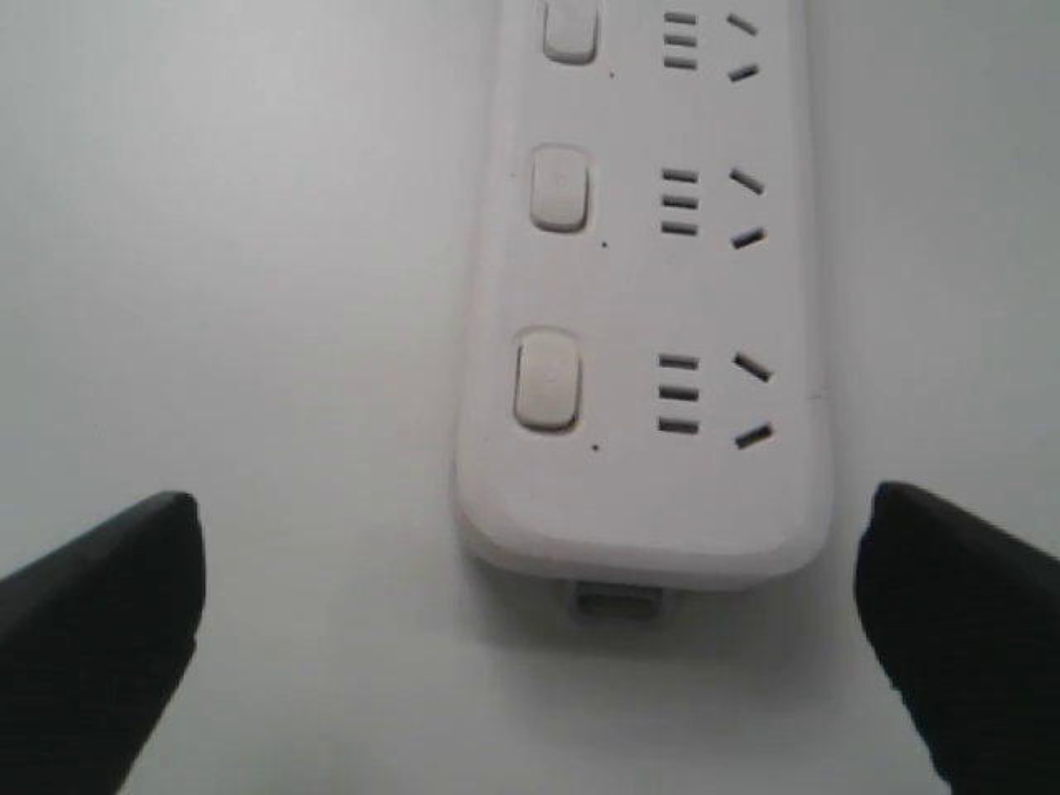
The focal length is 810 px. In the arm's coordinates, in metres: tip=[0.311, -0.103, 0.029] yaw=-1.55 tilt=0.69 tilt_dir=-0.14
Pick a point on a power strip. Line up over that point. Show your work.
Power strip: pixel (641, 439)
Going straight down, the gripper lands at: (503, 593)
Gap right in the image ≈ 0.022 m
Gap up in the image ≈ 0.026 m
Image right, in the arm's axes = (cos(yaw), sin(yaw)) = (cos(-1.55), sin(-1.55)) = (0.021, -1.000)
Image up, in the arm's axes = (-sin(yaw), cos(yaw)) = (1.000, 0.021)
Move = gap right * image right + gap up * image up = 0.022 * (0.021, -1.000) + 0.026 * (1.000, 0.021) = (0.026, -0.021) m
New position = tip + move = (0.311, -0.103) + (0.026, -0.021) = (0.337, -0.124) m
Distance to move = sqrt(0.026^2 + (-0.021)^2) = 0.033 m
Lined up before the move (within 0.02 m)? 0.033 >= 0.02, so no
